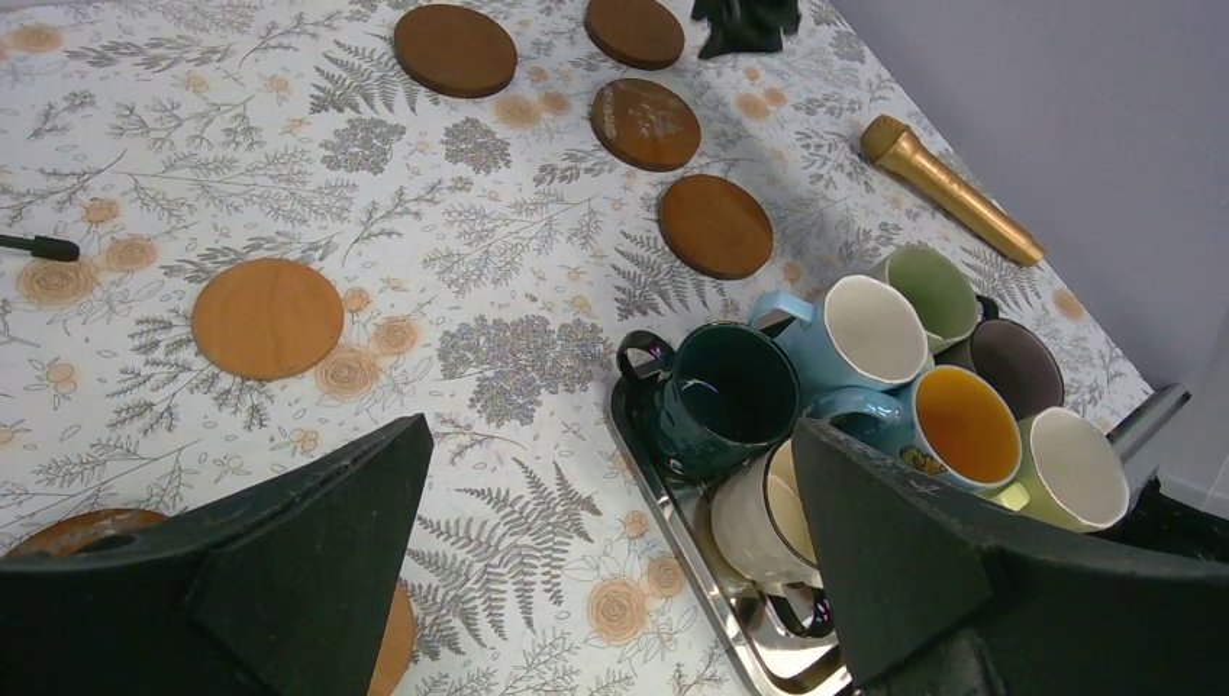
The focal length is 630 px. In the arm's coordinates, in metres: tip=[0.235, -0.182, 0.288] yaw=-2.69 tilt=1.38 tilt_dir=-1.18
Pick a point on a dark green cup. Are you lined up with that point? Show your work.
Dark green cup: at (719, 399)
Going straight down, the gripper lands at: (481, 593)
Offset right in the image ≈ 0.162 m
Offset up in the image ≈ 0.144 m
Image right, in the arm's axes = (cos(yaw), sin(yaw)) = (cos(-2.69), sin(-2.69)) = (-0.900, -0.436)
Image up, in the arm's axes = (-sin(yaw), cos(yaw)) = (0.436, -0.900)
Move = offset right × image right + offset up × image up = 0.162 × (-0.900, -0.436) + 0.144 × (0.436, -0.900) = (-0.083, -0.200) m
New position = tip + move = (0.235, -0.182) + (-0.083, -0.200) = (0.152, -0.382) m
Distance to move = √((-0.083)² + (-0.200)²) = 0.217 m
Lined up (within 0.02 m)? 0.217 ≥ 0.02, so no
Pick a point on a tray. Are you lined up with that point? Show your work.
Tray: at (787, 663)
Going straight down, the gripper lands at: (481, 593)
Offset right in the image ≈ 0.206 m
Offset up in the image ≈ -0.036 m
Image right, in the arm's axes = (cos(yaw), sin(yaw)) = (cos(-2.69), sin(-2.69)) = (-0.900, -0.436)
Image up, in the arm's axes = (-sin(yaw), cos(yaw)) = (0.436, -0.900)
Move = offset right × image right + offset up × image up = 0.206 × (-0.900, -0.436) + (-0.036) × (0.436, -0.900) = (-0.201, -0.057) m
New position = tip + move = (0.235, -0.182) + (-0.201, -0.057) = (0.034, -0.239) m
Distance to move = √((-0.201)² + (-0.057)²) = 0.209 m
Lined up (within 0.02 m)? 0.209 ≥ 0.02, so no
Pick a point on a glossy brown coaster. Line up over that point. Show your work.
Glossy brown coaster: at (715, 224)
Going straight down, the gripper lands at: (481, 593)
Offset right in the image ≈ 0.173 m
Offset up in the image ≈ 0.318 m
Image right, in the arm's axes = (cos(yaw), sin(yaw)) = (cos(-2.69), sin(-2.69)) = (-0.900, -0.436)
Image up, in the arm's axes = (-sin(yaw), cos(yaw)) = (0.436, -0.900)
Move = offset right × image right + offset up × image up = 0.173 × (-0.900, -0.436) + 0.318 × (0.436, -0.900) = (-0.017, -0.362) m
New position = tip + move = (0.235, -0.182) + (-0.017, -0.362) = (0.218, -0.544) m
Distance to move = √((-0.017)² + (-0.362)²) = 0.362 m
Lined up before the move (within 0.02 m)? 0.362 ≥ 0.02, so no
